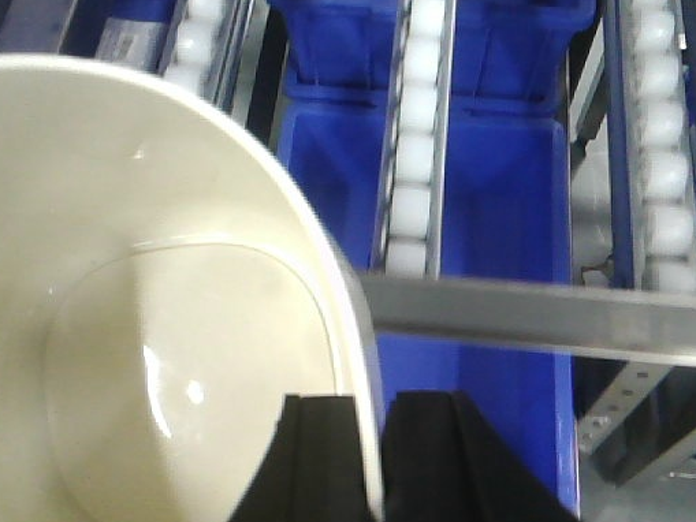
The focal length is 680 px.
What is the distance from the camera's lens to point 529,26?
744 millimetres

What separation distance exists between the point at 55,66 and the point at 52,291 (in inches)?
3.14

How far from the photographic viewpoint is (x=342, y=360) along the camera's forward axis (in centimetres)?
12.5

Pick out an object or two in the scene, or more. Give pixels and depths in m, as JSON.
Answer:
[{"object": "white bin", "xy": [115, 362], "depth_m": 0.199}, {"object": "roller rails", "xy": [419, 130], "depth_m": 0.438}]

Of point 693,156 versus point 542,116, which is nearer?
point 693,156

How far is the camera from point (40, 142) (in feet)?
0.526

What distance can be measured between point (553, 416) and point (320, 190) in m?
0.448

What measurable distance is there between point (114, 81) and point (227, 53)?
366 millimetres

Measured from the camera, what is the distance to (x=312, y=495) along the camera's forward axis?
88 mm

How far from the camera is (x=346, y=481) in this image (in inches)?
3.58

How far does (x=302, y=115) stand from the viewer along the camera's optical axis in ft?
2.843

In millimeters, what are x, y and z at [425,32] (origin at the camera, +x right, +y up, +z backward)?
(50, 147, -433)

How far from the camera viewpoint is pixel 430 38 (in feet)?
1.458

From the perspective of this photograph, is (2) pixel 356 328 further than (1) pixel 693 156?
No

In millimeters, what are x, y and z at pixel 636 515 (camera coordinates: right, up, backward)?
(461, -408, -1076)

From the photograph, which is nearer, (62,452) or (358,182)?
(62,452)

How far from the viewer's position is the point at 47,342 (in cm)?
20.1

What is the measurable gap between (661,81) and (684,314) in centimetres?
14.9
